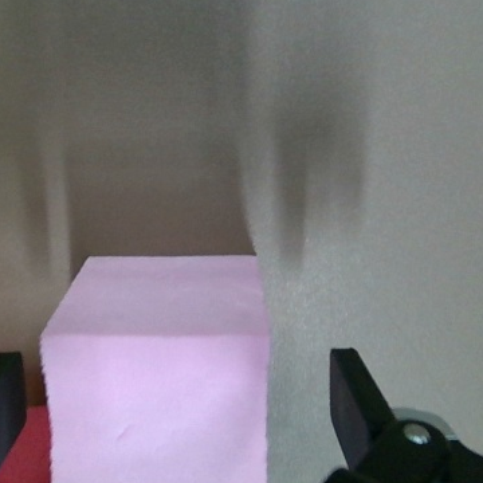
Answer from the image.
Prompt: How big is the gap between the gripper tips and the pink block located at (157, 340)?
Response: 3.5 centimetres

